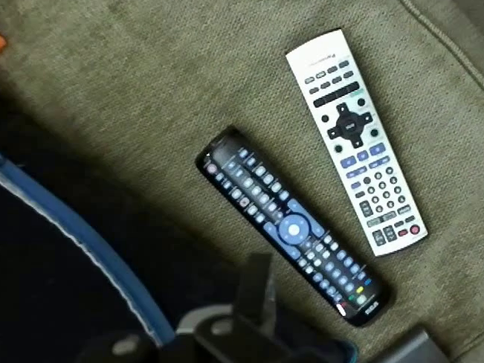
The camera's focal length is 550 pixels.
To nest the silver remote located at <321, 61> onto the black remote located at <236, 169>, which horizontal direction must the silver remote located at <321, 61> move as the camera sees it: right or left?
left
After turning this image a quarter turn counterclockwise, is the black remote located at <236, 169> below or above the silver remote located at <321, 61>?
below
